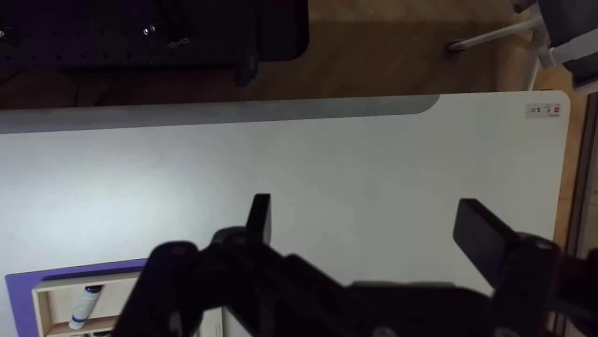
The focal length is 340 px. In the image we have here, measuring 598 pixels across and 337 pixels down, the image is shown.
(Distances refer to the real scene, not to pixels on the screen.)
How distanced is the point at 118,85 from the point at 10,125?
2.313ft

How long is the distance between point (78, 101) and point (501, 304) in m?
1.35

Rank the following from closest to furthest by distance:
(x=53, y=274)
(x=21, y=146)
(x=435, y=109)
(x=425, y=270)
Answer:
1. (x=21, y=146)
2. (x=53, y=274)
3. (x=435, y=109)
4. (x=425, y=270)

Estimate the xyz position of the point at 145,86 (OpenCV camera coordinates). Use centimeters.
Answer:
(-53.7, -28.9, 118.3)

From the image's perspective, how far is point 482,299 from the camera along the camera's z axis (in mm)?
90

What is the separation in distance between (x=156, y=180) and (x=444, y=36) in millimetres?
1318

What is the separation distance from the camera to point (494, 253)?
12.9cm

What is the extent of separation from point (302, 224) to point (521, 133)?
0.50 meters

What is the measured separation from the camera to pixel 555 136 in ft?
2.46

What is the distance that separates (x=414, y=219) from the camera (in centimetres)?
70.9

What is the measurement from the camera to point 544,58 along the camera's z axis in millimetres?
1138

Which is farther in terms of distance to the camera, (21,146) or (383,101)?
(383,101)

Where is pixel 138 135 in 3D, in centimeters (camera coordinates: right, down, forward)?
(-26.3, -5.6, 55.6)

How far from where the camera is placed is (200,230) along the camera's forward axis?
610 mm

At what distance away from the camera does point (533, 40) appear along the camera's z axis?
148.8 cm

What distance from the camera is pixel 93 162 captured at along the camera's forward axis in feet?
1.80

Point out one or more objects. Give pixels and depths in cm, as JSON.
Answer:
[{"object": "table", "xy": [350, 158], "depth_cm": 64.9}, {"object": "tray", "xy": [83, 282], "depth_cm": 56.5}]

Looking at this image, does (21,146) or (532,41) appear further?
(532,41)
